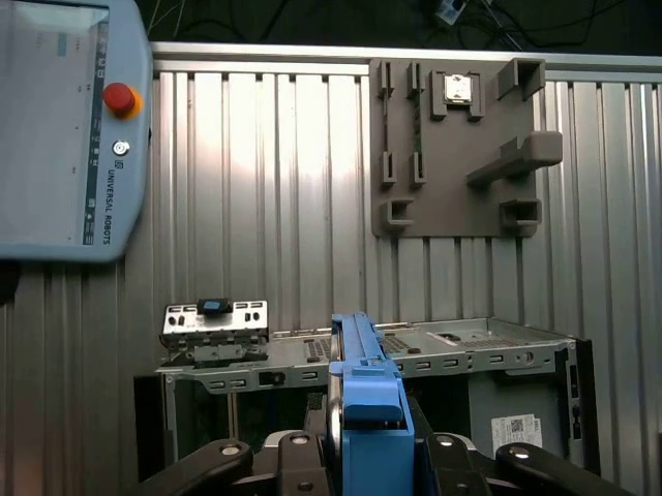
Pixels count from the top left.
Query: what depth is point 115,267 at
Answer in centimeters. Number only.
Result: 46.3
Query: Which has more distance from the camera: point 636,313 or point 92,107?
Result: point 636,313
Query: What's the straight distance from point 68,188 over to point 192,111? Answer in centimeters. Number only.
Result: 16.2
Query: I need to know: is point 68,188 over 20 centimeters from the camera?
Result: Yes.
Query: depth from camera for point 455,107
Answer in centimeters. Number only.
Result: 50.0
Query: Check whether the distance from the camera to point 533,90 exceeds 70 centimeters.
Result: No.
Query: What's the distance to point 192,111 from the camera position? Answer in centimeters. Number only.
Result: 48.5
